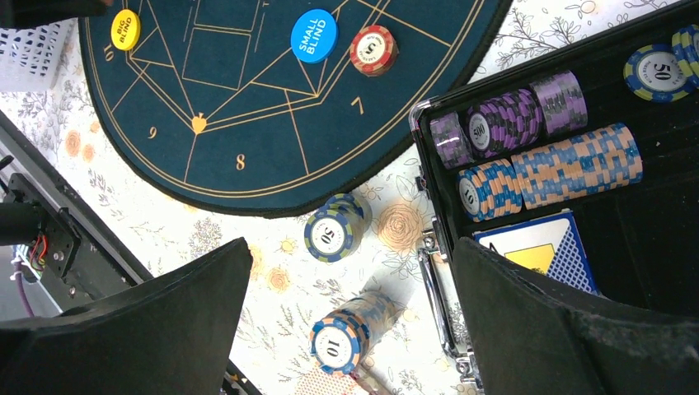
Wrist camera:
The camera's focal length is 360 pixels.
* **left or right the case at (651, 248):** right
